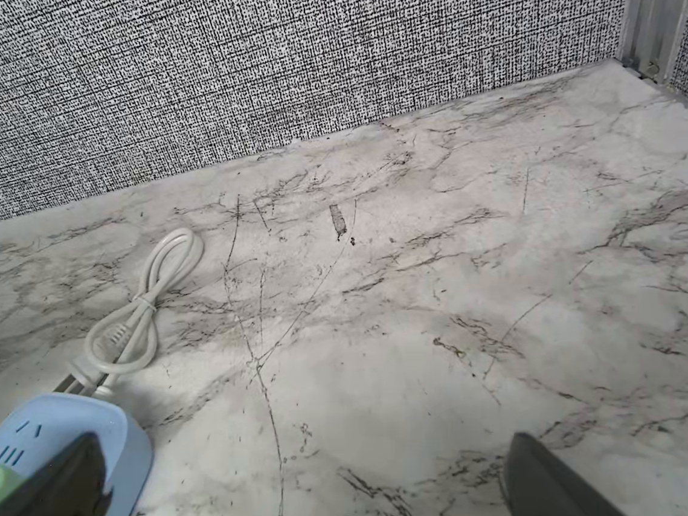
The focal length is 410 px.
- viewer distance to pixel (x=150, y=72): 43.6 cm
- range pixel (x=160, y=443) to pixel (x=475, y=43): 45.8 cm
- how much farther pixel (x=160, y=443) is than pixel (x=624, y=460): 4.6 cm
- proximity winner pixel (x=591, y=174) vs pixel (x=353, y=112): pixel (x=591, y=174)
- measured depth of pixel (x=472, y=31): 43.5 cm
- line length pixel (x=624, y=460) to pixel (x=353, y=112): 39.1 cm
